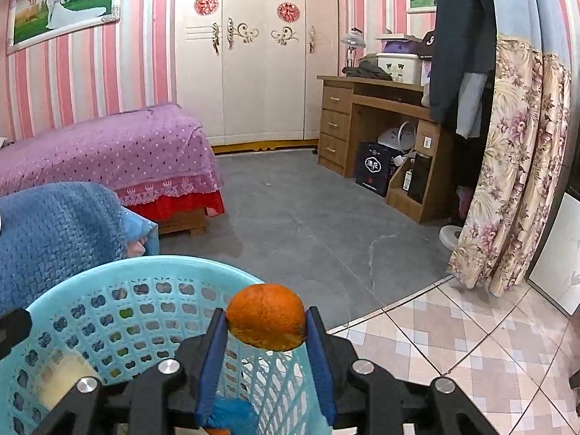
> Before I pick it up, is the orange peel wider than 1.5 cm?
Yes
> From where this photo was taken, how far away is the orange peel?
About 10.7 cm
